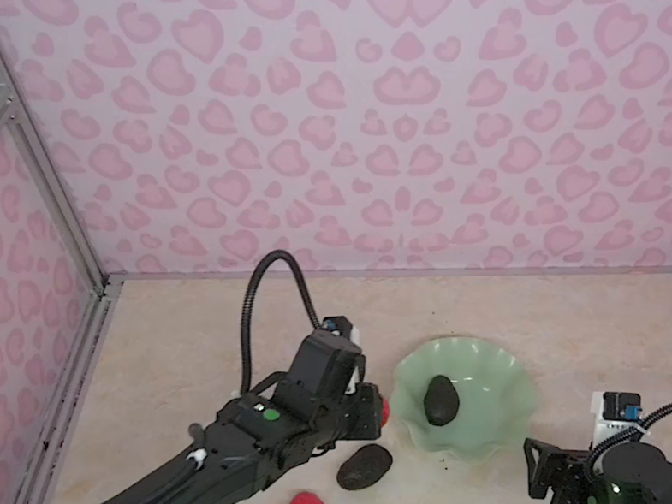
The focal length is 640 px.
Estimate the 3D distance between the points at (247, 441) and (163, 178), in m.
0.689
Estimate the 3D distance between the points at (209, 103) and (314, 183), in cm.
21.6
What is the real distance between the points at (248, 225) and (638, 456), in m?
0.808
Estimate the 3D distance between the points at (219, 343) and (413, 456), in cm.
40.6
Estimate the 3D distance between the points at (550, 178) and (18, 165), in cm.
87.8
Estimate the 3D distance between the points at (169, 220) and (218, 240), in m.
0.095
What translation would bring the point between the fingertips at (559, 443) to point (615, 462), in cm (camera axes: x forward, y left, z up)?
-19.7, 0.5, 1.7
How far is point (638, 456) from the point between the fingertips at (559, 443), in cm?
20.0
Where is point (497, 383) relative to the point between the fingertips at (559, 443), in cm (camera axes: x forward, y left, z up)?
23.0, 3.1, 5.6
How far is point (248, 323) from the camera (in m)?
0.637
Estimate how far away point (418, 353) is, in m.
1.042
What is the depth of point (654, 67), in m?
0.958
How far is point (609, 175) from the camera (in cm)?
111.0
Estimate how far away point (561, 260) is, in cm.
126.0
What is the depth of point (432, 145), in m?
1.061
